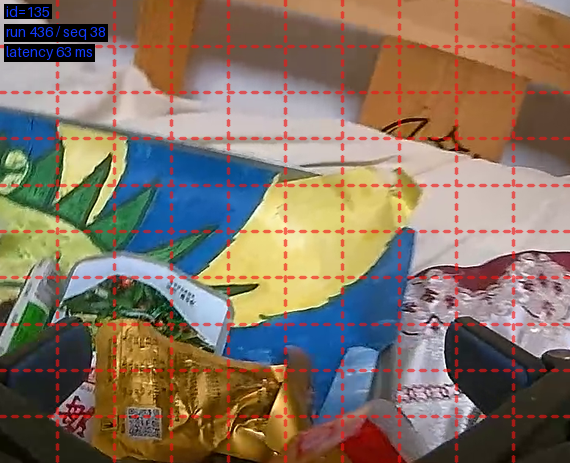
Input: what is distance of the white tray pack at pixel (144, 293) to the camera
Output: 25.4 centimeters or so.
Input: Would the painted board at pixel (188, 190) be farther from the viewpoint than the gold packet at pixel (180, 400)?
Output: Yes.
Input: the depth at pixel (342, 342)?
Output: It's 26.4 centimeters away.
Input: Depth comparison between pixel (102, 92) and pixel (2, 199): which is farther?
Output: It's pixel (102, 92).
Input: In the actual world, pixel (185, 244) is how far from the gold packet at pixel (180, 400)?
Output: Around 12.5 centimeters, point to point.
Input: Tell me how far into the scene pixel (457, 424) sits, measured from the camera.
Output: I'd estimate 24.3 centimeters.
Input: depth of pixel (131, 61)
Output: Its depth is about 43.0 centimeters.
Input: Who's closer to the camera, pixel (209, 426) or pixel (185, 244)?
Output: That would be pixel (209, 426).
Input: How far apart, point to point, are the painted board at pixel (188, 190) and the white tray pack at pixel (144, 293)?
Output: Looks like 10.1 centimeters.
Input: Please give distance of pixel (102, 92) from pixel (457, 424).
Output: Looks like 33.3 centimeters.
